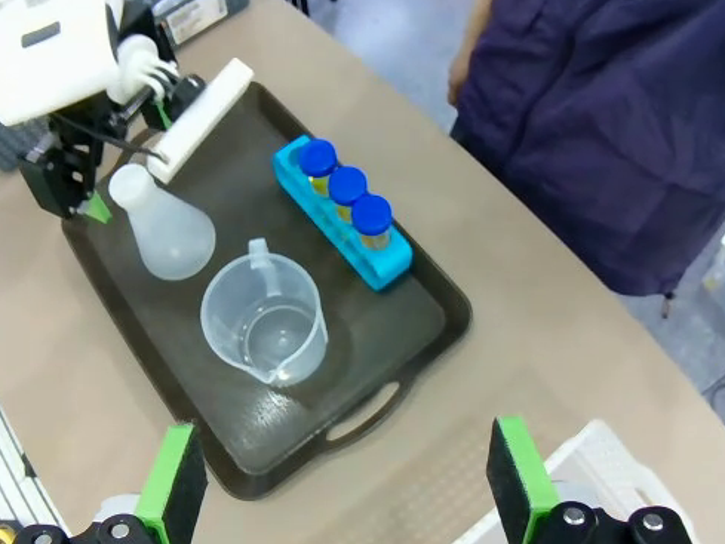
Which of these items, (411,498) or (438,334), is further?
(438,334)

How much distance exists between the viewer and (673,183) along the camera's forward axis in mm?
464

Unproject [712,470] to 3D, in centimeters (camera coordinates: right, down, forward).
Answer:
(37.3, 20.7, 45.9)

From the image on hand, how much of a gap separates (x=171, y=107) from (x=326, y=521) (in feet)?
1.246

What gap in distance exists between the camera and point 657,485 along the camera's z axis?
39.5 centimetres

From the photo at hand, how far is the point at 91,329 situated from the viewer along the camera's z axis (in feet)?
1.751

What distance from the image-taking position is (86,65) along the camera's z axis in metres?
0.215

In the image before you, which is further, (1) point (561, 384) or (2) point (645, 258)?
(2) point (645, 258)

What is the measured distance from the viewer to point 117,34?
0.236 meters

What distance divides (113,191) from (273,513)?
32.5 cm

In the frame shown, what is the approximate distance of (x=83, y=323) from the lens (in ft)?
1.760

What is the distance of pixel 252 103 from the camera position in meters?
0.617

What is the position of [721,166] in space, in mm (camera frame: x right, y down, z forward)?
(343, -101, 429)

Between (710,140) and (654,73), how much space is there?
82mm

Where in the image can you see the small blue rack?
[341, 236]

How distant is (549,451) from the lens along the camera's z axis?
18.81 inches

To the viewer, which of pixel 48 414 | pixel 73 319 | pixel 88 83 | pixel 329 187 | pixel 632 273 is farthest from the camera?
pixel 632 273

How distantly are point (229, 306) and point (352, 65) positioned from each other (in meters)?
0.363
